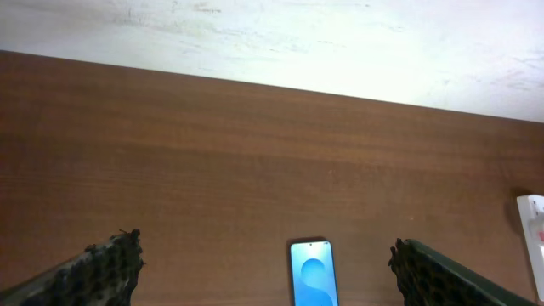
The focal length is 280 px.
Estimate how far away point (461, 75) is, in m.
0.51
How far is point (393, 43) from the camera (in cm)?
43.5
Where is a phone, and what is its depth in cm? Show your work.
Position in the image: (310, 254)
Opposite edges: (292, 276), (334, 272)
Apparent span = √((334 − 292)² + (276 − 272)²) = 42 px
Real span ≈ 7.3 cm
Depth = focal length × real span / apparent span = 280 × 7.3 / 42 = 48.7 cm
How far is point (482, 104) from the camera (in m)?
0.61
